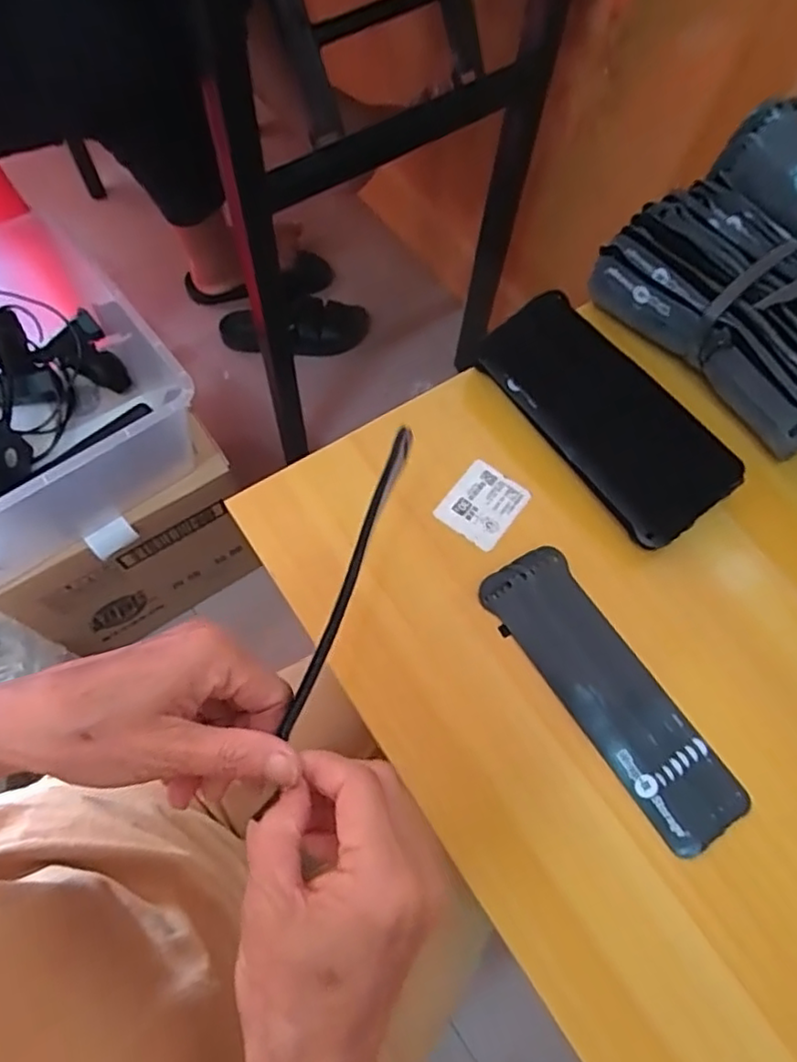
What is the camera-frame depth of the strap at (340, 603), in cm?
30.7
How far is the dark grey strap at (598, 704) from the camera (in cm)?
40.4
